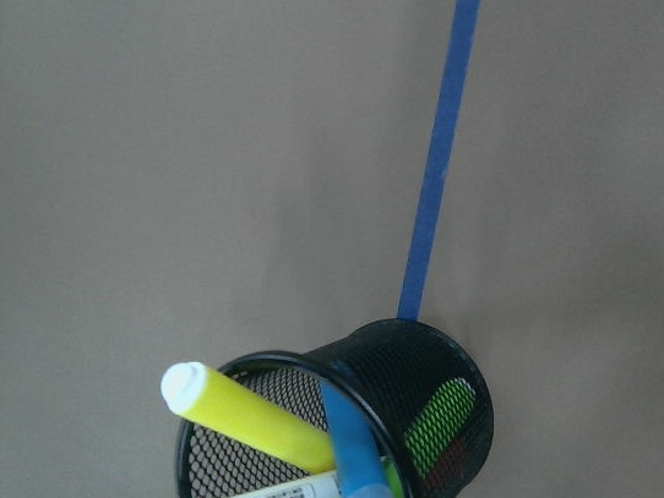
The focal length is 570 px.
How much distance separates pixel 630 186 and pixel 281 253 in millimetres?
159

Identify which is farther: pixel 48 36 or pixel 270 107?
pixel 48 36

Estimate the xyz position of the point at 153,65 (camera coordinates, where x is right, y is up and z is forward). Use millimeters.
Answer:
(-100, 104, 322)

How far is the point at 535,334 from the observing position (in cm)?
22.6

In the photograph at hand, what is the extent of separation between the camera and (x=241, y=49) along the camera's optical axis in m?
0.292

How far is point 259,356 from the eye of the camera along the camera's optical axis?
7.00 inches

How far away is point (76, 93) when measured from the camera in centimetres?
35.5

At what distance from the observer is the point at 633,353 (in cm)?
20.9

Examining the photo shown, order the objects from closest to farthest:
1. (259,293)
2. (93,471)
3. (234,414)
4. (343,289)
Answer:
(234,414) → (343,289) → (259,293) → (93,471)

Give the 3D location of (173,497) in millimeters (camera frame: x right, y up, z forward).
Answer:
(-92, -145, 329)

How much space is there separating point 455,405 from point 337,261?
9.2 cm

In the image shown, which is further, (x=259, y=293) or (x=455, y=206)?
(x=259, y=293)

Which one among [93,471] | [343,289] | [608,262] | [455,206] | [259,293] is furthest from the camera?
[93,471]

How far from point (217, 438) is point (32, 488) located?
272mm

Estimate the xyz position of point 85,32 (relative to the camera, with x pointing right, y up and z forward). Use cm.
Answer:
(-15.0, 13.2, 34.9)

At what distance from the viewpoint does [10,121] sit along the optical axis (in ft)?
1.276

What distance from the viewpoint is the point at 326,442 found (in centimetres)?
20.4

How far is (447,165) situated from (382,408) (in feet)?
0.383

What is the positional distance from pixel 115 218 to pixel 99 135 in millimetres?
52

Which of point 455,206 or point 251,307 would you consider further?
point 251,307

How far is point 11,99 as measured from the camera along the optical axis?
387 millimetres

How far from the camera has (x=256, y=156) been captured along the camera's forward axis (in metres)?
0.290

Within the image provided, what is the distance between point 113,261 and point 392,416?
23.4 centimetres
